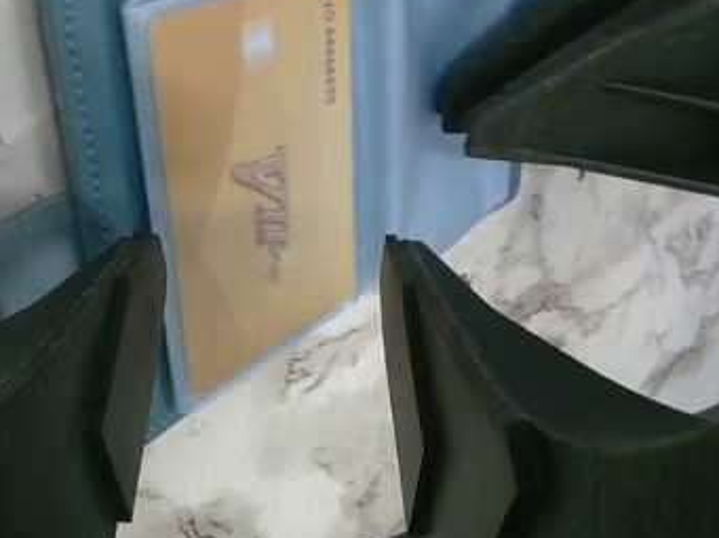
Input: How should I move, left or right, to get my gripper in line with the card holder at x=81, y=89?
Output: To grasp the card holder at x=81, y=89, the jaws have to slide left.
